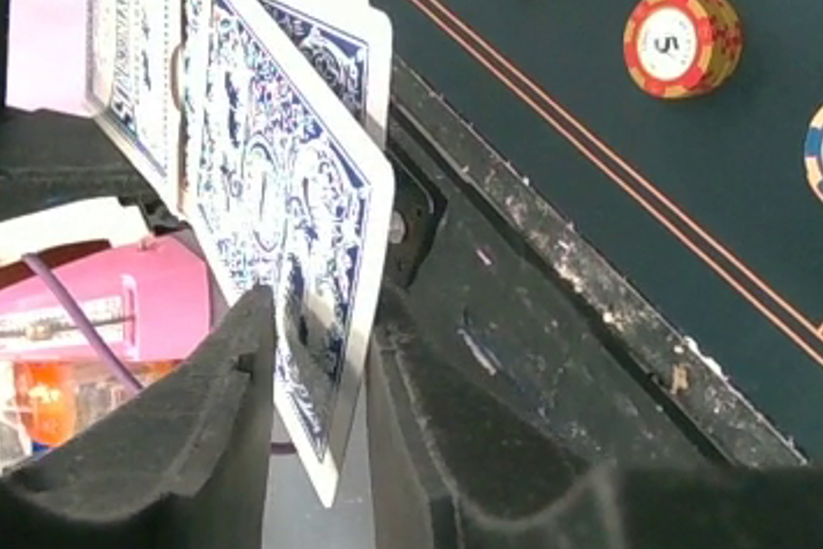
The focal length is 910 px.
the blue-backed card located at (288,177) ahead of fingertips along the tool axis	1.5 cm
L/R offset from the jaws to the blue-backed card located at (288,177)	0.5 cm to the left
